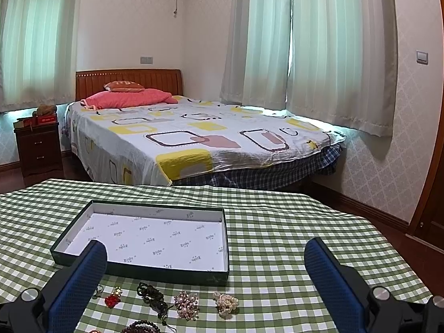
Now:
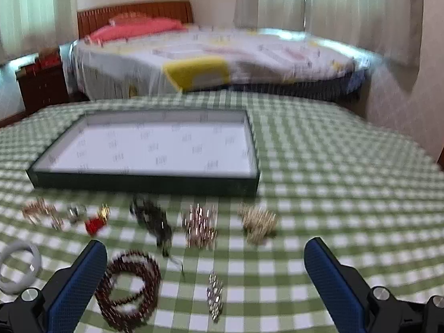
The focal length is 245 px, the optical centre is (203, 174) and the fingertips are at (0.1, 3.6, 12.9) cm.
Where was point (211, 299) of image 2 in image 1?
out of view
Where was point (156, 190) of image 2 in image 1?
[155, 279]
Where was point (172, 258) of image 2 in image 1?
[168, 325]
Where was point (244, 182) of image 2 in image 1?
[218, 275]
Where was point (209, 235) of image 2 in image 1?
[193, 311]
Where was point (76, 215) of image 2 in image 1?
[97, 292]
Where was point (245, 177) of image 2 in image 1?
[219, 270]
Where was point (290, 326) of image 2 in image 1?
out of view
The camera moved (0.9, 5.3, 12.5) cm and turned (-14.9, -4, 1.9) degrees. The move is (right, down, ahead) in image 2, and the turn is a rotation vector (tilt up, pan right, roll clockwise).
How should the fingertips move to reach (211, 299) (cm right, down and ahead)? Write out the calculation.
Same point in image 1: out of view, so can't triangulate
Depth ≈ 18.9 cm
Right of the camera ≈ 0.7 cm
Down from the camera ≈ 10.6 cm
Offset = (right, down, depth) - fingertips = (0.7, 10.6, 18.9) - (0.1, 3.6, 12.9) = (0.6, 7.0, 6.0) cm
Between the fingers? no
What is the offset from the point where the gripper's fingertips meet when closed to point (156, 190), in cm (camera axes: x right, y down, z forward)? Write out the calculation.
Same point in image 1: (155, 279)
Lens distortion: too large to triangulate
Depth ≈ 29.3 cm
Right of the camera = (x - centre x) × depth / focal length = (156 - 203) × 29.3 / 245 = -5.6 cm
Down from the camera = (y - centre y) × depth / focal length = (190 - 174) × 29.3 / 245 = 1.9 cm
Offset = (right, down, depth) - fingertips = (-5.6, 1.9, 29.3) - (0.1, 3.6, 12.9) = (-5.7, -1.7, 16.4) cm
Between the fingers? no
